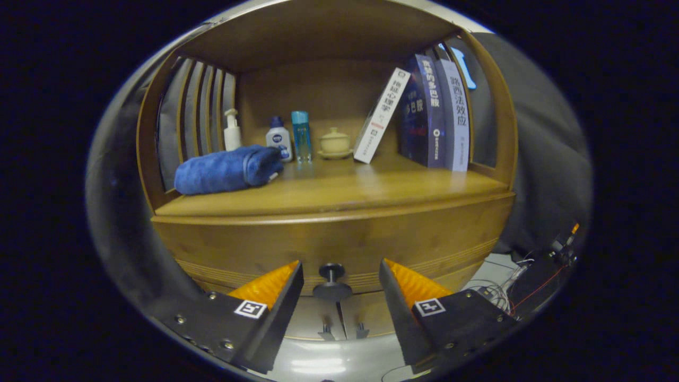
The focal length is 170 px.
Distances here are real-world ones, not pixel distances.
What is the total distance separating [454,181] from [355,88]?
0.407 metres

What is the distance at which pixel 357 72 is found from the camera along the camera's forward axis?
0.375 m

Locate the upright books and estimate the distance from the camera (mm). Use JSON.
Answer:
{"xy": [437, 114], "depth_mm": 234}

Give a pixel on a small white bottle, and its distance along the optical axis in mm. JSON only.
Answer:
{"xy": [279, 139], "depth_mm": 381}

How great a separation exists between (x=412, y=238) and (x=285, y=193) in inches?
5.79

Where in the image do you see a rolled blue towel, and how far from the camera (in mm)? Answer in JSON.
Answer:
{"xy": [228, 170], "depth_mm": 193}

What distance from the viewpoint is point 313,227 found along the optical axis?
14.6cm

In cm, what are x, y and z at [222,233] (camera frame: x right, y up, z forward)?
(-12.3, -4.0, 14.2)

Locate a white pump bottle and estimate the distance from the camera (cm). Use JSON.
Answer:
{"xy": [232, 129], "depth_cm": 32.5}

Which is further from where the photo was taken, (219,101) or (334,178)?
(219,101)

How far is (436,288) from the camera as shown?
0.088 meters

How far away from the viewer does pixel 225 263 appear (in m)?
0.155

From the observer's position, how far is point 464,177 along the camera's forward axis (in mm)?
210

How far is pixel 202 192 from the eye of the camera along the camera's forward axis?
20.2cm

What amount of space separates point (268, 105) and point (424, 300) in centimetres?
55.6

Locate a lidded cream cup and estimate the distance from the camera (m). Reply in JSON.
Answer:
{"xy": [335, 143], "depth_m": 0.362}

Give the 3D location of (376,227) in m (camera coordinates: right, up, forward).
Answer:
(0.030, -0.030, 0.152)

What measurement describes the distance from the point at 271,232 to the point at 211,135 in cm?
34.5

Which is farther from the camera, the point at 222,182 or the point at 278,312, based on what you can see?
the point at 222,182

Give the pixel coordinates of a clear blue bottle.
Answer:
[301, 135]

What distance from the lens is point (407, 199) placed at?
0.156 metres

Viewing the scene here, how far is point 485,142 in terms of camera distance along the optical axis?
1.903 feet

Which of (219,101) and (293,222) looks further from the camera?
(219,101)
